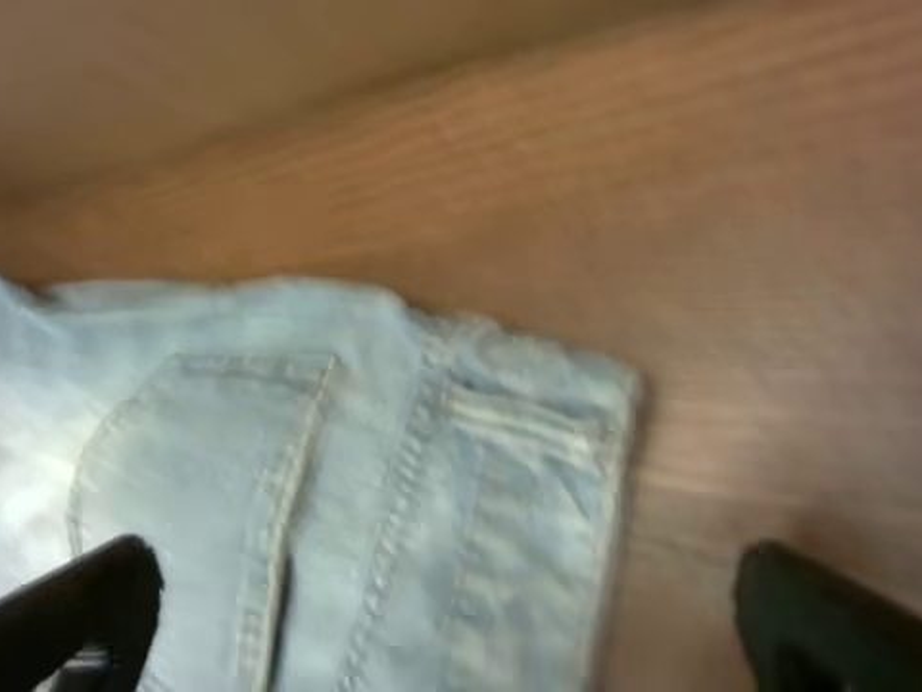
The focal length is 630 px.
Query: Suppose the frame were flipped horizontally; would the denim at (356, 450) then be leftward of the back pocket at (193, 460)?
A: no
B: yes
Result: B
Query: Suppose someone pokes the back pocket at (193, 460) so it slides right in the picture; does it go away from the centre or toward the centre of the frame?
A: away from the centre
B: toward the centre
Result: B
